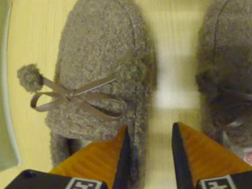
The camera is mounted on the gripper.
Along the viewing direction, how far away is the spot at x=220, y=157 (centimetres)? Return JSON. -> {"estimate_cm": 10}
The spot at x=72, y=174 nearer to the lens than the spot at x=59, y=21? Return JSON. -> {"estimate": true}
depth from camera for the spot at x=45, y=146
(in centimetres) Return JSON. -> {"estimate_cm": 24}
